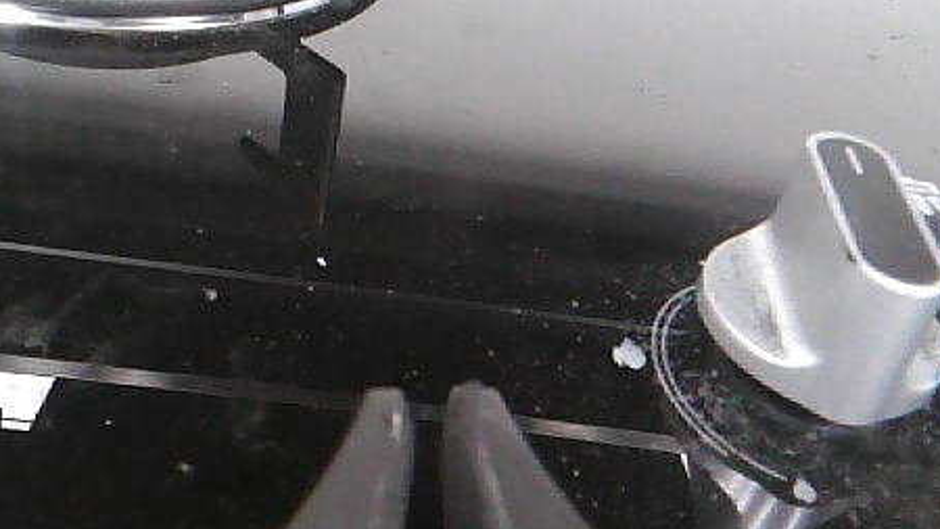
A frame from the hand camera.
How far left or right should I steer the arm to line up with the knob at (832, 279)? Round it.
6 cm to the right
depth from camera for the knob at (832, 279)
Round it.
About 16 cm
